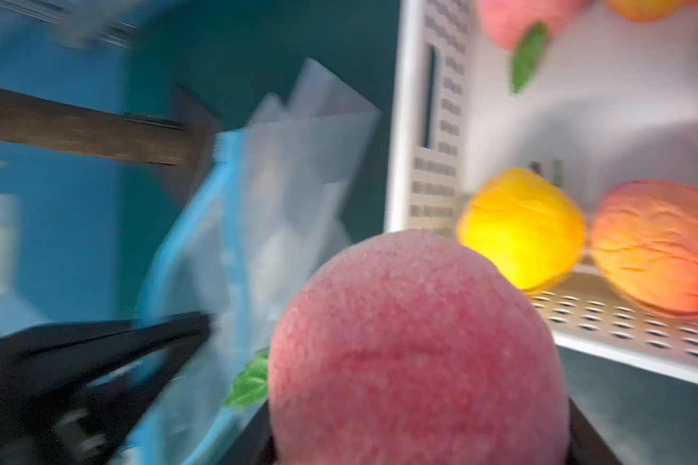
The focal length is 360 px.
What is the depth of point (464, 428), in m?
0.060
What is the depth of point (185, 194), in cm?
53.6
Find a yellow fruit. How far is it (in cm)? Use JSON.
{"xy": [520, 224], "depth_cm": 20.0}
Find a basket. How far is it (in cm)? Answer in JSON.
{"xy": [609, 112], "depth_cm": 23.6}
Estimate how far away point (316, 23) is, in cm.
39.4
